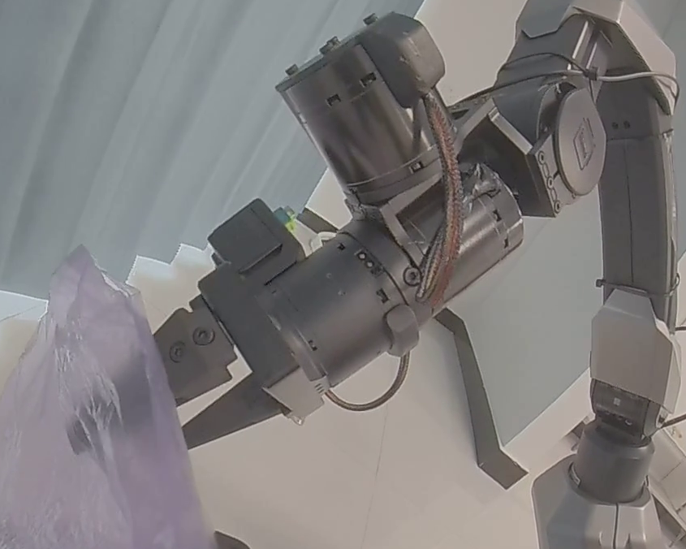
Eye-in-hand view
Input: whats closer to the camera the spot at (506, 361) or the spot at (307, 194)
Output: The spot at (506, 361)
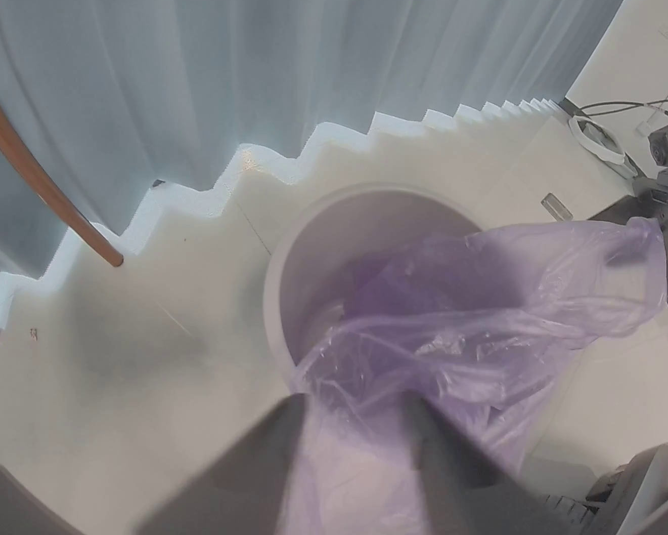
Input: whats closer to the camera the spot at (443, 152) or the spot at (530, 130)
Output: The spot at (443, 152)
